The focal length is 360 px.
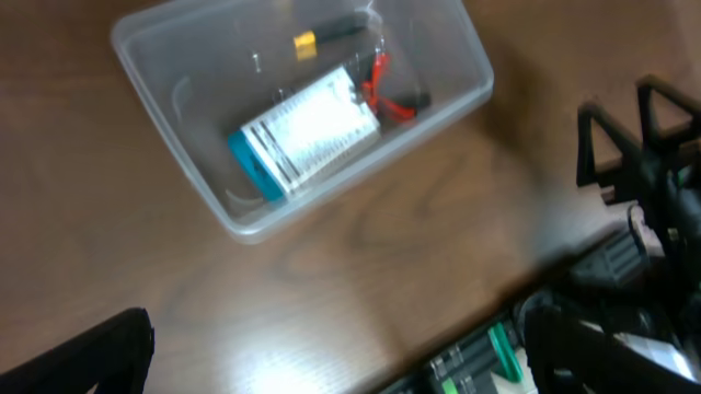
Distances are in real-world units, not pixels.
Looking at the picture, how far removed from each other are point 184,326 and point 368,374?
205 millimetres

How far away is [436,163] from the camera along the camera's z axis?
1.567 ft

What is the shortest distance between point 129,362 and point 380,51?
1.512 feet

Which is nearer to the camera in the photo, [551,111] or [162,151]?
[162,151]

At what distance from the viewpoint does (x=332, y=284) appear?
0.402 metres

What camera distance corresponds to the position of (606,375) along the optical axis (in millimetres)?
65

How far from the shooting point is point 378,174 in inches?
17.42

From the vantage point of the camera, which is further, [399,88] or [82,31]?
[399,88]

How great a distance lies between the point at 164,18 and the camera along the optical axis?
1.227ft

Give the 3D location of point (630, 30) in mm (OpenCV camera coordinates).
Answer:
(547, -331, 693)

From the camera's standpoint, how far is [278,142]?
0.358 metres

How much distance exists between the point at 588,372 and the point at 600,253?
22.64 inches

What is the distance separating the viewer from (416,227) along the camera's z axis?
0.452 m

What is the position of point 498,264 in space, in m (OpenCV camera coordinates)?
(0.203, 0.092, 0.492)

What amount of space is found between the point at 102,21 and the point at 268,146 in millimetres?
210

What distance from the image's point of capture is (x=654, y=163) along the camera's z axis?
31.3cm

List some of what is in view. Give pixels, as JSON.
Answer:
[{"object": "container", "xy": [164, 120]}]

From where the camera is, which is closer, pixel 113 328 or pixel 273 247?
pixel 113 328
